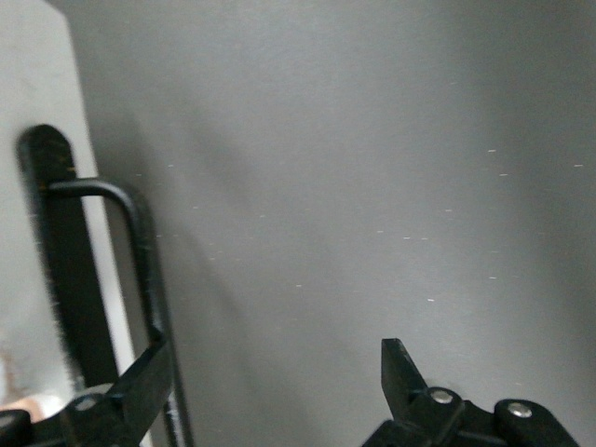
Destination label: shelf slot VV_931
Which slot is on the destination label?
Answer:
VV_931
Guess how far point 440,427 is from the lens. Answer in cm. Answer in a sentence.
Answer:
Point 440,427 sits about 9 centimeters away.
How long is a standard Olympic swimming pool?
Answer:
50 metres
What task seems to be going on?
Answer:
The gripper seems to be reaching for or pulling a black handle on a white panel.
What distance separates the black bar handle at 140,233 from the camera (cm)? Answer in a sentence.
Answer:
It's roughly 14 centimeters from the lens.
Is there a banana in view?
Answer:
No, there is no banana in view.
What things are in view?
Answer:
A black handle on a white panel, a plain grey surface, and two black gripper fingers with screws are in view.
